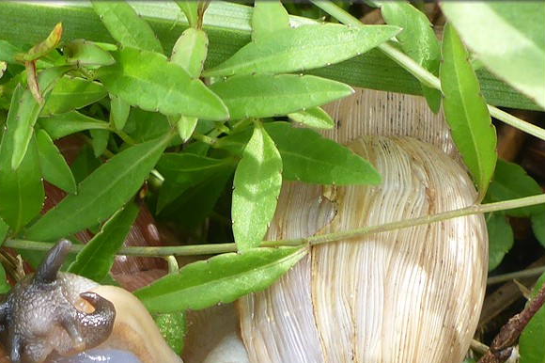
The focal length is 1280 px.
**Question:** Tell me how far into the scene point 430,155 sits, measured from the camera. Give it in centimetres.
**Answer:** Looks like 17.1 centimeters.

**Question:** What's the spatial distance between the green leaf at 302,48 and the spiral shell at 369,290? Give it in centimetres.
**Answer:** 3.3 centimeters

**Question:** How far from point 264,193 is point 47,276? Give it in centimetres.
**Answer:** roughly 2.8 centimeters

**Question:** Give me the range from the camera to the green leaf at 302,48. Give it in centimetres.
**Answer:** Its depth is about 14.8 centimeters.

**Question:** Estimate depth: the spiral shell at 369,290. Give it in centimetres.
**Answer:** About 16.4 centimeters.

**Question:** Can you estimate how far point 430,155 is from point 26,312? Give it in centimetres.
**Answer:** They're about 5.9 centimeters apart.

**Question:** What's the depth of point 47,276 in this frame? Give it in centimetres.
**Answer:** It's about 15.1 centimeters away.

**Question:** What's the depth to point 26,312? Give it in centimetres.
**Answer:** 15.0 centimeters from the camera.

